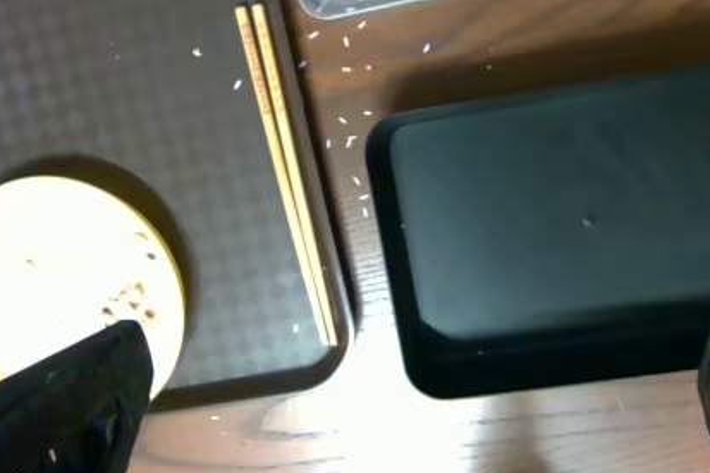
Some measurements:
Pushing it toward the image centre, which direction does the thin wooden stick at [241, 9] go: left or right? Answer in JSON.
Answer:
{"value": "right"}
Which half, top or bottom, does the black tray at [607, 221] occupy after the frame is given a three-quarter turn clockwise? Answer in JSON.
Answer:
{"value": "top"}
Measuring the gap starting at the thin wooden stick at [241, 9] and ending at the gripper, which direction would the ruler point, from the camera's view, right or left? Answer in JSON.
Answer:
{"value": "right"}
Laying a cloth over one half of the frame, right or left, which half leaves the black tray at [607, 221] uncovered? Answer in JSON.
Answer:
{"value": "left"}
